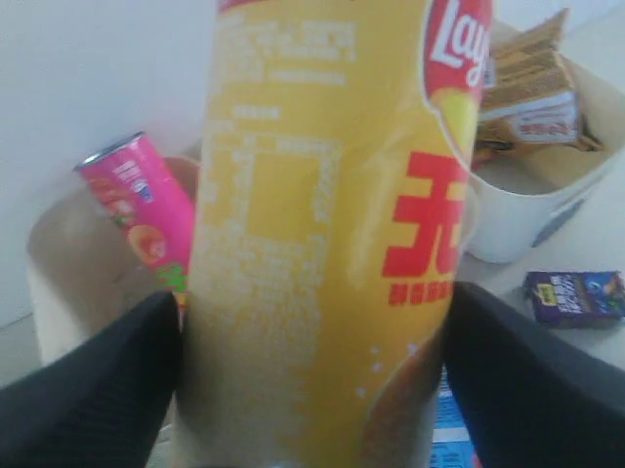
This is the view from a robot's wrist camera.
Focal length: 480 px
Could you estimate how far pixel column 240, row 59 is from the camera (meters)? Format: JSON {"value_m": 0.092}
Give me the range from the camera to pixel column 421, row 46. (in meters) Format: JSON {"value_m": 0.087}
What's the camera's distance to pixel column 478, row 36 (meters)? Format: JSON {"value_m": 0.095}
How far is pixel column 487, row 409 from me, looking through this camera (meters)? Format: JSON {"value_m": 0.091}
